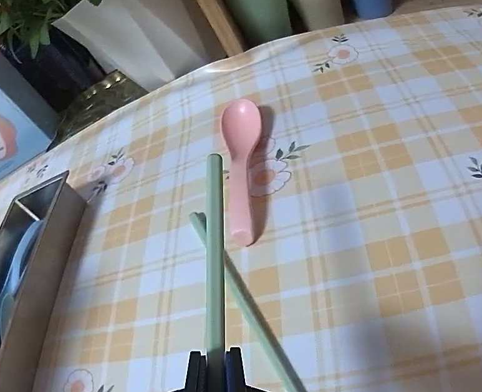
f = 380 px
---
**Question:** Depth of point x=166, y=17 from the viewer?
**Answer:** 404 mm.

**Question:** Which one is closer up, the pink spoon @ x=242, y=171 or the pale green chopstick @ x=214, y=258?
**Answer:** The pale green chopstick.

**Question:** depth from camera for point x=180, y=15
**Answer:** 414 mm.

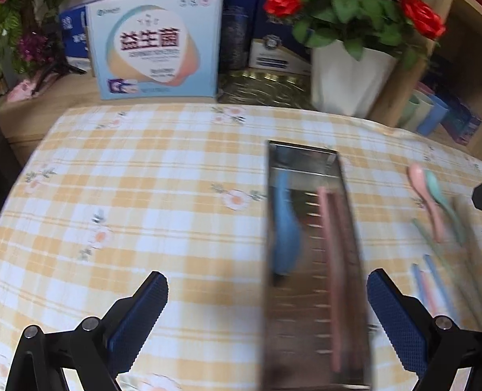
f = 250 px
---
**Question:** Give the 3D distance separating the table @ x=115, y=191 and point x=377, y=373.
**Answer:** 364 mm.

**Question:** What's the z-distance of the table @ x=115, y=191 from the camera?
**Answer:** 288 mm.

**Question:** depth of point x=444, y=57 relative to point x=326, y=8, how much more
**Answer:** 233 mm.

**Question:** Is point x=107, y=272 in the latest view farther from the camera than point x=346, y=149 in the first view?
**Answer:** No.

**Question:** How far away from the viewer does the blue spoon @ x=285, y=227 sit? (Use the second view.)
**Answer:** 274 mm.

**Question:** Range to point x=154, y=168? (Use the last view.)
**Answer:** 317 mm.

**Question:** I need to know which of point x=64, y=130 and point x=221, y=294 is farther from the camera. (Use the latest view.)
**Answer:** Point x=64, y=130.

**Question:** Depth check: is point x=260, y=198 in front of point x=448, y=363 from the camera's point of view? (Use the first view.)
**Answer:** No.

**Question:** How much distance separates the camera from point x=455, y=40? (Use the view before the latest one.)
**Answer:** 330 mm.

